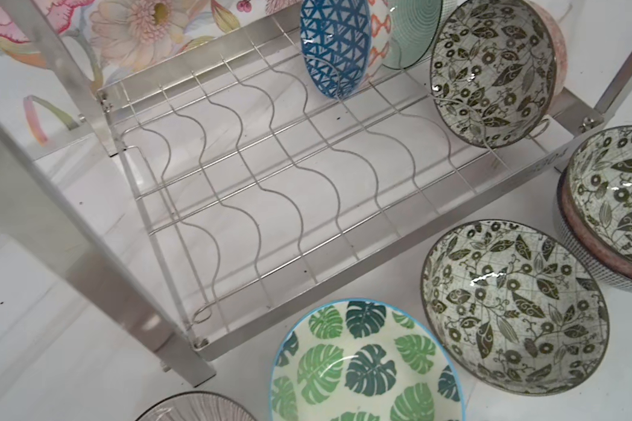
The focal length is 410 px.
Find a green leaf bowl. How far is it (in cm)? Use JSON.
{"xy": [368, 411], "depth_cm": 29.5}
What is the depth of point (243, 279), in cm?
36.8
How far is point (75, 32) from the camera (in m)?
0.451
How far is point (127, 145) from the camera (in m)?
0.468
